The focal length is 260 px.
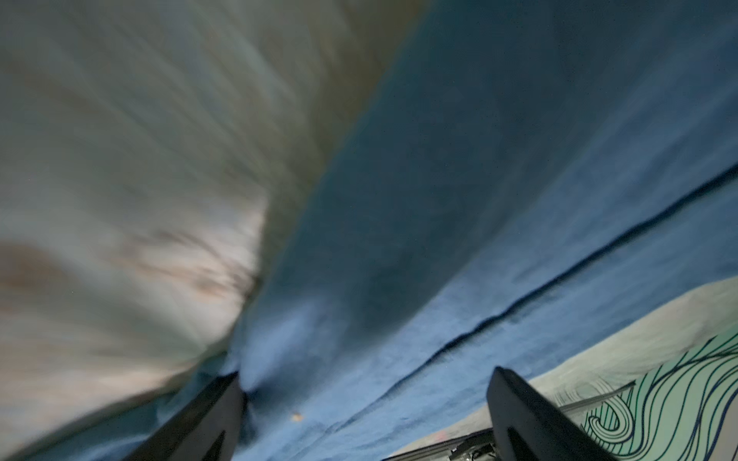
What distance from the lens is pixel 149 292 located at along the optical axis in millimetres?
66

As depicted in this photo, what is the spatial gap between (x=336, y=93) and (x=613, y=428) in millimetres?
818

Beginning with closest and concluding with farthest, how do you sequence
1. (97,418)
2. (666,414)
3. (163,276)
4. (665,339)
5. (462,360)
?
(163,276) < (97,418) < (462,360) < (665,339) < (666,414)

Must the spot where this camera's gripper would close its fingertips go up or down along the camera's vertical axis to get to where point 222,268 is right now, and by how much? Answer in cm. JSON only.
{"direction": "up", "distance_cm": 4.2}

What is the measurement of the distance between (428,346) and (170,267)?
0.10m

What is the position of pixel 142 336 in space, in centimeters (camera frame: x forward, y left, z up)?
(7.5, 6.5, -2.8)

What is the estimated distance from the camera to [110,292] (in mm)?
63

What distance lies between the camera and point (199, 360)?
8.9cm

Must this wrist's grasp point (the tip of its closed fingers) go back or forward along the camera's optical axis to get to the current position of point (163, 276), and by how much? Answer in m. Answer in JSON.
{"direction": "back", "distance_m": 0.031}

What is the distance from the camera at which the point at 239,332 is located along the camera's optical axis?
0.08m

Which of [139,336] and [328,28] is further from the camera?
[139,336]

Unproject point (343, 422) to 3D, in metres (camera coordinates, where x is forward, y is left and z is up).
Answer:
(0.144, 0.012, -0.099)

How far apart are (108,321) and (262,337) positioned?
0.04 metres

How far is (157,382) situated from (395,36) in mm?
121

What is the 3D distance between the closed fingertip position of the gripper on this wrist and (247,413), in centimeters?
5.2

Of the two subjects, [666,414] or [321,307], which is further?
[666,414]

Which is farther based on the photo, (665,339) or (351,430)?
(665,339)

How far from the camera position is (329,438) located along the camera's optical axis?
0.16 meters

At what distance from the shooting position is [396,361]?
11.5 cm

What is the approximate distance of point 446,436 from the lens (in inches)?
11.93

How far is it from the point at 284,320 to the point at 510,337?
0.398 feet

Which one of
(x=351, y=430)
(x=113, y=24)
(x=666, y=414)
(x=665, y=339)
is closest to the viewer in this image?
(x=113, y=24)

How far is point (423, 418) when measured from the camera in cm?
18.6

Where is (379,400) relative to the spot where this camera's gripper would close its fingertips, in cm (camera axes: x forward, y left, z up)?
(4.4, -0.8, -3.4)

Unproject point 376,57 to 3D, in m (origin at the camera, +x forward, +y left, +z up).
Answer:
(0.047, -0.002, 0.030)

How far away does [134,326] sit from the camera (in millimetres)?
72
